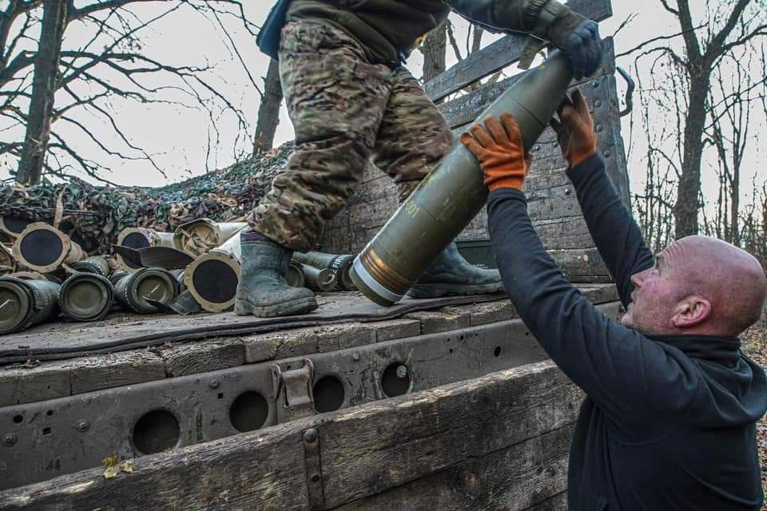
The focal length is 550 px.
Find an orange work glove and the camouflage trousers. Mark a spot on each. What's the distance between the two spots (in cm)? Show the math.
Orange work glove: pixel (499, 152), depth ~ 114.8 cm
Camouflage trousers: pixel (343, 131), depth ~ 153.8 cm
Difference across the image ~ 38.0 cm
Depth difference = 153.8 - 114.8 = 39.0 cm
Distance = sqrt(difference across the image**2 + depth difference**2) = sqrt(38.0**2 + 39.0**2) = 54.5 cm
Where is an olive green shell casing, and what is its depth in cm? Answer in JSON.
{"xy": [452, 192], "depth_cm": 126.7}
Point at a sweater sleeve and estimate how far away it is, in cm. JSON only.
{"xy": [583, 326], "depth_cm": 96.4}
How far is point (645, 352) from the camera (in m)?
0.92
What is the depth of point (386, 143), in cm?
174.8
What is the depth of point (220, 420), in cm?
112.5
